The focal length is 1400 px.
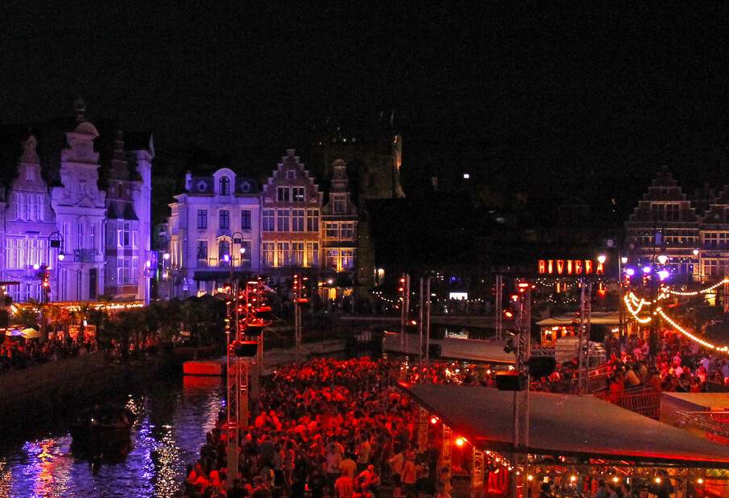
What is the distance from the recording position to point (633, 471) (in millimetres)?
25278

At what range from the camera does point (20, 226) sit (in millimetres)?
77585

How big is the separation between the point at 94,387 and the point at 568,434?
40269mm

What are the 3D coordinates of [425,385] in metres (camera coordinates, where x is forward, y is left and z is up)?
(31.19, -1.34, -3.04)

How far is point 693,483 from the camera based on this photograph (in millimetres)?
25408

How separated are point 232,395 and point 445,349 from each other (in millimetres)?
8252

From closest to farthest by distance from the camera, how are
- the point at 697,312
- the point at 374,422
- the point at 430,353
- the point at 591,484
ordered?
the point at 591,484
the point at 374,422
the point at 430,353
the point at 697,312

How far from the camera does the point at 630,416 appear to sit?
2590 centimetres

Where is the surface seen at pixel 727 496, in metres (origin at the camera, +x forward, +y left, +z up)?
(25.22, -6.35, -4.37)

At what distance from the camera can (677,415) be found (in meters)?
30.8

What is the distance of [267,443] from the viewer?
3153cm

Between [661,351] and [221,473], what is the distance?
29.6 metres

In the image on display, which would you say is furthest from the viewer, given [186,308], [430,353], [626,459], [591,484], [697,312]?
[186,308]

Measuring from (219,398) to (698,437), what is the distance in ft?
130

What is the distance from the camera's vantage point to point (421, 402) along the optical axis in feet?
91.5

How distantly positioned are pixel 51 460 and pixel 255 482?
1589cm

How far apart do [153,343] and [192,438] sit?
2683 cm

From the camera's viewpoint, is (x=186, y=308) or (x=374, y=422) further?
(x=186, y=308)

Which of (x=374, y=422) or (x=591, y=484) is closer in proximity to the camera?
(x=591, y=484)

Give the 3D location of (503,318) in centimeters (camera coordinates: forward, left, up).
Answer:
(6708, -654, -330)

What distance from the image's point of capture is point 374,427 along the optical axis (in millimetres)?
34577

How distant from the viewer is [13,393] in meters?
48.2
